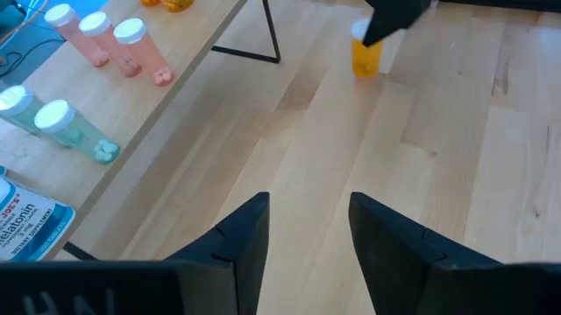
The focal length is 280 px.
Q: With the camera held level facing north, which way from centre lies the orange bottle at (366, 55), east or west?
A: east
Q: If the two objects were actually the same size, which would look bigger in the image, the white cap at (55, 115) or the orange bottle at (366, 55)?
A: the white cap
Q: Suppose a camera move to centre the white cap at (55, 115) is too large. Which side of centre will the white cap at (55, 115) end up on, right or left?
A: right
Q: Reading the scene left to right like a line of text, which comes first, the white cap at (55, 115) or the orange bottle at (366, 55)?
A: the white cap
